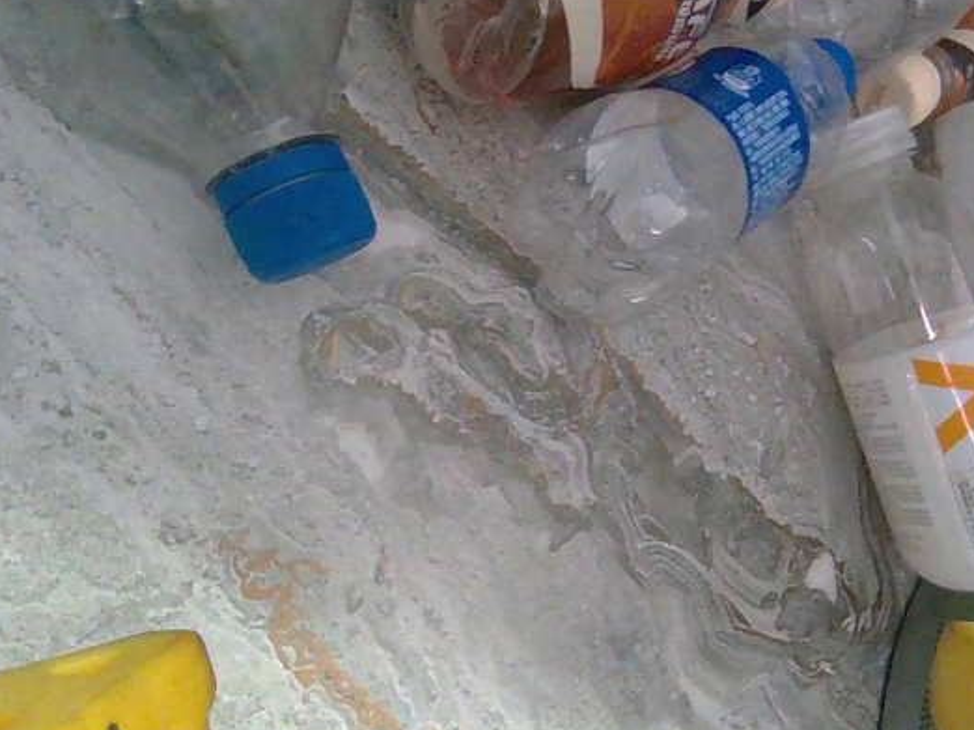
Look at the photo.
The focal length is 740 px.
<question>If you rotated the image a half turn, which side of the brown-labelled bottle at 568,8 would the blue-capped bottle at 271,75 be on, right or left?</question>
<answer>right</answer>
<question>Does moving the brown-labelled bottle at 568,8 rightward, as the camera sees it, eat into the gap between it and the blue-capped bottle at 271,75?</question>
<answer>no</answer>
